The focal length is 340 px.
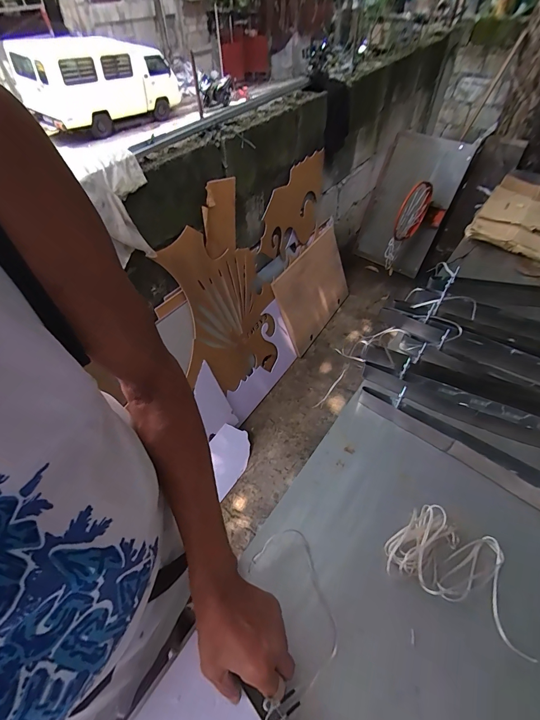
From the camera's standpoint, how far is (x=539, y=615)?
1.401 ft

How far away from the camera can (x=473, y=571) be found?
44.8 centimetres

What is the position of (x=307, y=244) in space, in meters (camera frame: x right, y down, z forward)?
(0.195, -0.595, 1.758)

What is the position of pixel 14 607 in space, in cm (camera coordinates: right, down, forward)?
(-15.6, 15.1, 20.8)

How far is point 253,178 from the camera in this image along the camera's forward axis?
125.5 centimetres

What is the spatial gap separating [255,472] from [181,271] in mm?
809

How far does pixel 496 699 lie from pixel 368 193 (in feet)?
7.944

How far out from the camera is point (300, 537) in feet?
1.603

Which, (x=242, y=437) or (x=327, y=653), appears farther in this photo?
(x=242, y=437)

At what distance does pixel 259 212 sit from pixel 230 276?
294 mm

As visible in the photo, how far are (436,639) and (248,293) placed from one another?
3.907ft

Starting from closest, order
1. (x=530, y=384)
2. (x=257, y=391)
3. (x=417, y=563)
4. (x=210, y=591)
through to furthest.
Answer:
(x=210, y=591) → (x=417, y=563) → (x=530, y=384) → (x=257, y=391)

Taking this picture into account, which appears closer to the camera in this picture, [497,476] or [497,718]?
[497,718]

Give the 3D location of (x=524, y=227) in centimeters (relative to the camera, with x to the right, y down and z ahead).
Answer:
(70.1, -36.5, 94.1)

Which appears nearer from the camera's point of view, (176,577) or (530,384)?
(176,577)

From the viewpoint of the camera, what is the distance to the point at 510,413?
0.603 m

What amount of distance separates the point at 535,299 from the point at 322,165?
3.946 ft

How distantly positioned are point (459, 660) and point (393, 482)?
0.214 metres

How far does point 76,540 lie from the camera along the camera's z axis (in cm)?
25.7

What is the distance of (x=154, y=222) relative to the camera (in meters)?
0.963

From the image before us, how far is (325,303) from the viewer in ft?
6.210

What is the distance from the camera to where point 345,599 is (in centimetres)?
44.8

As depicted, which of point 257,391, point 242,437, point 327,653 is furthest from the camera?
point 257,391
